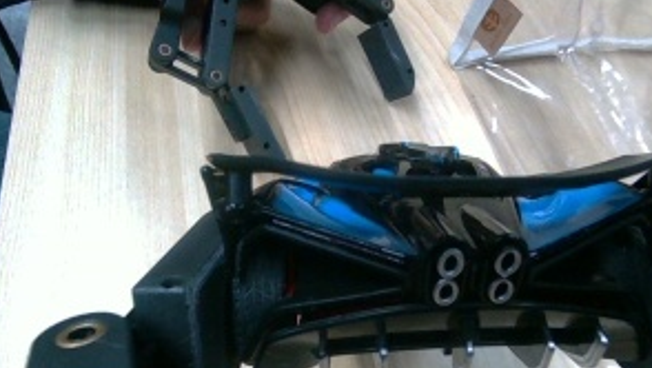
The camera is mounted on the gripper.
Does pixel (94, 69) lie beyond 140 millimeters of the camera? Yes or no?
Answer:
yes
Can you measure pixel (189, 298) to pixel (236, 355), in mm? Digits only.
Answer:
20
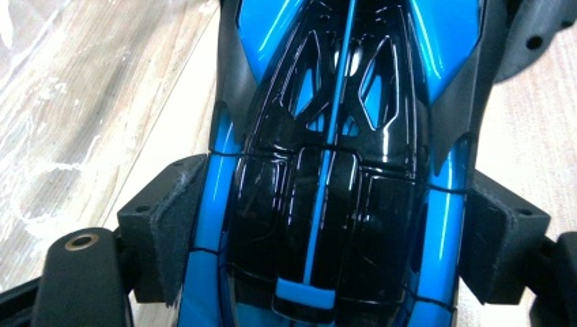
Does pixel (349, 278) lie beyond 30 millimeters of the camera? Yes or no?
Answer:
yes
Can you measure pixel (528, 172) to pixel (349, 278), in mm? Digits only.
Answer:
100
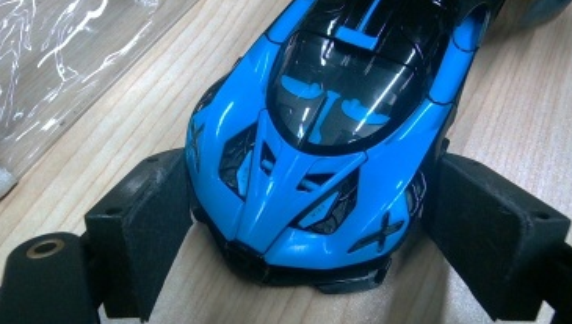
Does pixel (408, 315) lie beyond 50 millimeters of the camera? Yes or no?
Answer:
yes
Can you measure pixel (383, 157) to pixel (458, 187), in mm? Digits only.
Answer:
17
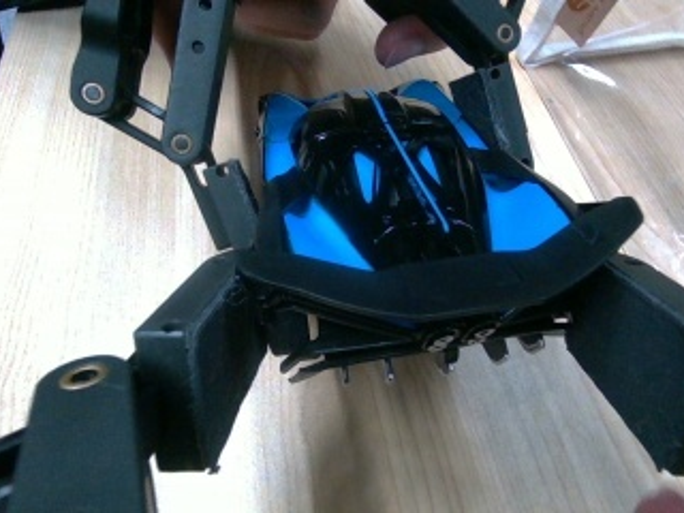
Does pixel (492, 486) lie beyond 97 millimeters of the camera? Yes or no?
Answer:
yes
Can you measure pixel (180, 229) to pixel (492, 486), in mm? Digits only.
Answer:
133
